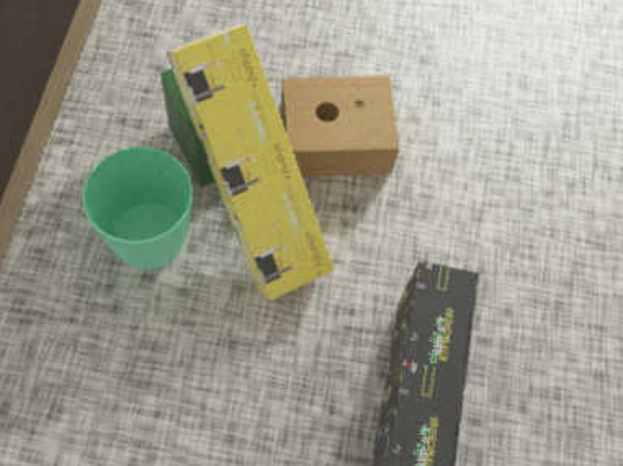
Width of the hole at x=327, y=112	2.5cm
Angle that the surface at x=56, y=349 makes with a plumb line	90°
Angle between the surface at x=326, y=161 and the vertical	0°
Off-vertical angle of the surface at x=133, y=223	90°
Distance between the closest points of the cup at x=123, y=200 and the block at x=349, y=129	11.0cm
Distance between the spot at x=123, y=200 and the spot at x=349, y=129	24.0cm
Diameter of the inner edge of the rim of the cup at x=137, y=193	9.5cm
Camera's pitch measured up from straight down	25°
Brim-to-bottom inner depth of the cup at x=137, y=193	9.2cm
